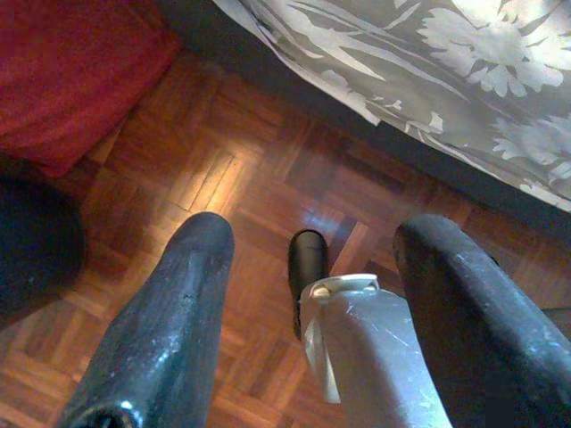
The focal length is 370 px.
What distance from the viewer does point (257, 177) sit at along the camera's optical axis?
652 millimetres

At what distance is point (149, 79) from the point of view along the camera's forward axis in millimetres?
611

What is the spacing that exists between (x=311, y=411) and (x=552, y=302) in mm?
490

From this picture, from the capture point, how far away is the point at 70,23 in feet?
1.385

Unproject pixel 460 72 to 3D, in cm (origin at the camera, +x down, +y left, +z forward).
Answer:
(-11.3, -14.3, 28.6)

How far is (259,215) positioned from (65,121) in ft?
1.092

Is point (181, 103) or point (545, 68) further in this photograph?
point (181, 103)

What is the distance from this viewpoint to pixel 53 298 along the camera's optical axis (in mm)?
619

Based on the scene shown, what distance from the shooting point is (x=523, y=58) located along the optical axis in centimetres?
24.7

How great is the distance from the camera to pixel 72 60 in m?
0.456

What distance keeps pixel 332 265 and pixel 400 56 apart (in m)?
0.415

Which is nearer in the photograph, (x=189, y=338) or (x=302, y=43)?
(x=189, y=338)

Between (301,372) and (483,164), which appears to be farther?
(301,372)

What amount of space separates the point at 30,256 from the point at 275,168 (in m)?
0.393

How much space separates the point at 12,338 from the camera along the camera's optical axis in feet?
2.187

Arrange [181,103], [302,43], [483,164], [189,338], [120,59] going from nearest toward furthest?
[189,338] < [302,43] < [483,164] < [120,59] < [181,103]

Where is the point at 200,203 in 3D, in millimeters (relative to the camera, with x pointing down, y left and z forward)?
(-17, 149, 653)

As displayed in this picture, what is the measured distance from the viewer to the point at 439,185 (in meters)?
0.649

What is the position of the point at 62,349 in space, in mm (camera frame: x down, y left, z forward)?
(254, 406, 664)

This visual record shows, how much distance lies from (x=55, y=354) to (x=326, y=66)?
68.8 centimetres

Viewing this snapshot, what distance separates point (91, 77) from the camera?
0.500 metres

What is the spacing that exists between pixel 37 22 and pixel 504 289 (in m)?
0.504

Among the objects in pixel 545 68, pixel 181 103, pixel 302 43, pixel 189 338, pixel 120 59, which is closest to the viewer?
pixel 189 338
